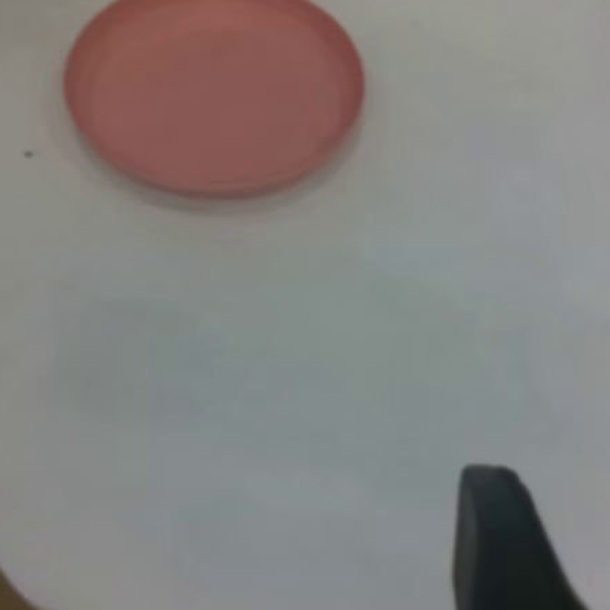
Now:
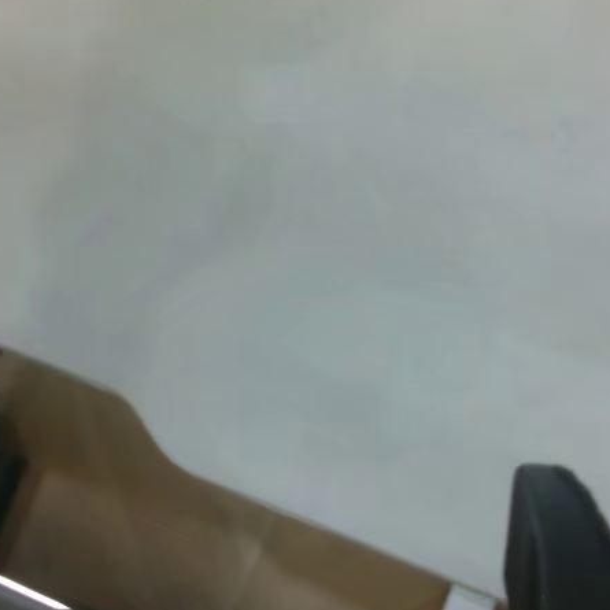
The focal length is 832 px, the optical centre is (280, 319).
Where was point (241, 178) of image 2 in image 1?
[98, 314]
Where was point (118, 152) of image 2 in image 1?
out of view
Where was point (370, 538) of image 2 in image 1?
out of view
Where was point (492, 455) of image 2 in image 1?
[351, 551]
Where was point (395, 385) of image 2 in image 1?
[254, 493]
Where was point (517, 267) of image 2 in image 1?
[357, 375]
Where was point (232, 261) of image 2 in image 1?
[91, 389]
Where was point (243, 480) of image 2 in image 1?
[108, 604]
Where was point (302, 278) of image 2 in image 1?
[160, 400]
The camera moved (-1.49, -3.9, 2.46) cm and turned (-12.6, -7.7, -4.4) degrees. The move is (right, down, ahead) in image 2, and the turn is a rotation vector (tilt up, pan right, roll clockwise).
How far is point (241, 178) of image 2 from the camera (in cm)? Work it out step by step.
Match in image 1: (98, 314)
Lens distortion: small
With the camera's turn undone = (98, 314) rotated by (12.6, 7.7, 4.4) degrees = (217, 120)
Disparity in y = 120 - 178 = -58 px
Pixels from centre = 120 - 319 = -199 px
Depth = (focal length * move down - pixels from centre * move ahead) / disparity = (832 * (-3.9) - (-199) * 2.46) / (-58) = (-3244.8 - (-489.54)) / (-58) = -2755.26 / (-58) = 47.5 cm
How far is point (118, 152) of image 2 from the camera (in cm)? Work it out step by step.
Match in image 1: out of view, so can't triangulate
Estimated depth: about 47.8 cm
